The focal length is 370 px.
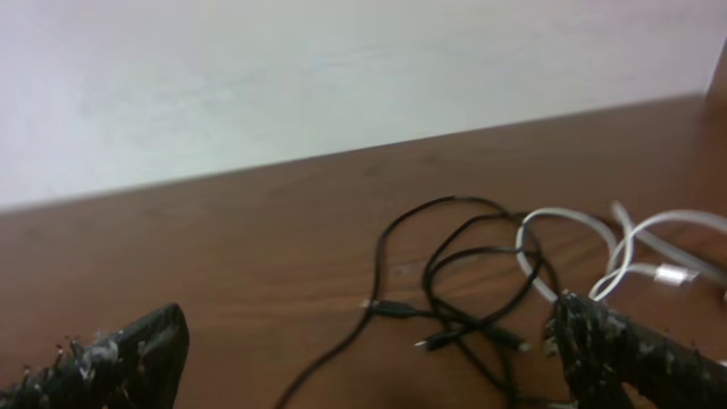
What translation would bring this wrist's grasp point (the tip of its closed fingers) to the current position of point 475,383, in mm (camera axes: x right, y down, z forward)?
(79, 88, 155)

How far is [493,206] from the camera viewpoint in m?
0.421

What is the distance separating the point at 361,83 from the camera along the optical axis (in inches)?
22.12

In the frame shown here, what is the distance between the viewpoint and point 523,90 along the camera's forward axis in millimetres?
585

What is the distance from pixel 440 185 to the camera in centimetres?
48.2

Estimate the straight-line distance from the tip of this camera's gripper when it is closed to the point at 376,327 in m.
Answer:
0.220

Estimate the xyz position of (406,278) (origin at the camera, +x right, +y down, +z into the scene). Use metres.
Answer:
(0.043, 0.071, 0.346)

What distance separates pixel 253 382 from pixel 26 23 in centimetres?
57.8

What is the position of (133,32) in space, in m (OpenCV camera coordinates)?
(-0.316, -0.238, 0.509)

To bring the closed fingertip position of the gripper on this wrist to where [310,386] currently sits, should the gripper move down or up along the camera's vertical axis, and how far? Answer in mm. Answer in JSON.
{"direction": "down", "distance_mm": 100}

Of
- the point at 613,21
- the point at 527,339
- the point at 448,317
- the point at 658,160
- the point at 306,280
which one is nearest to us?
the point at 527,339

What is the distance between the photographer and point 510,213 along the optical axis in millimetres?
400

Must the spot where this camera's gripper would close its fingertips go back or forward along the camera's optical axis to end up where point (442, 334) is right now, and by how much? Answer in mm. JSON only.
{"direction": "forward", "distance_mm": 188}

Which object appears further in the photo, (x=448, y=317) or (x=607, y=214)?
(x=607, y=214)

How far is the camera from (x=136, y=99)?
554 millimetres

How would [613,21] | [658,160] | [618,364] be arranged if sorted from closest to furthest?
[618,364] < [658,160] < [613,21]

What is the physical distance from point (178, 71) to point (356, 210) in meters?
0.339

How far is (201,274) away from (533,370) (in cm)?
33.1

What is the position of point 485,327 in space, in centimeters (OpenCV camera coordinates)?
(9.6, 9.5, 28.0)

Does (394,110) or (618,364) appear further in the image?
(394,110)

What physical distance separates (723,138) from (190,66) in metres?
0.725

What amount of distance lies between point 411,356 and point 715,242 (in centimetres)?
28.9

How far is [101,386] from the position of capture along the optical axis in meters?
0.065

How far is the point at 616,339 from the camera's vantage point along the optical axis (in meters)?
0.072

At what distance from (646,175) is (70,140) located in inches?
32.04

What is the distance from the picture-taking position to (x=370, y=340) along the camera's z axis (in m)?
0.294
